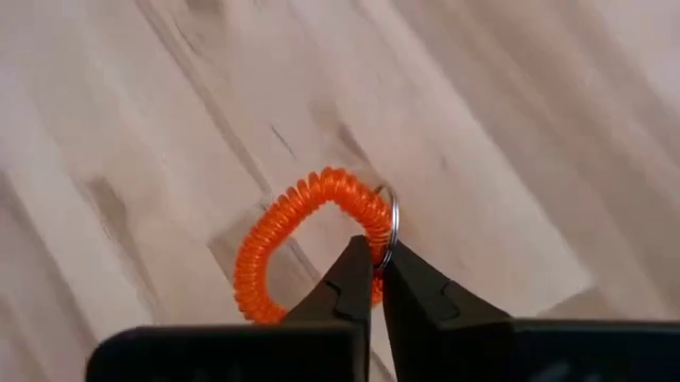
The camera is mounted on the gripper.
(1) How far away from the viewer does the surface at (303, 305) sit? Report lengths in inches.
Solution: 2.5 in
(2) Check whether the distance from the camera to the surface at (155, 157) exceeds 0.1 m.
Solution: yes
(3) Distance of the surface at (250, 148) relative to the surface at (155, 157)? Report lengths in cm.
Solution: 5.3 cm
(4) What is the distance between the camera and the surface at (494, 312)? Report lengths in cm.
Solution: 6.2 cm
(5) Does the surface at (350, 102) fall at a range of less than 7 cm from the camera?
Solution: no
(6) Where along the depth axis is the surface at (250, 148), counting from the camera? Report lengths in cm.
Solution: 16.1 cm
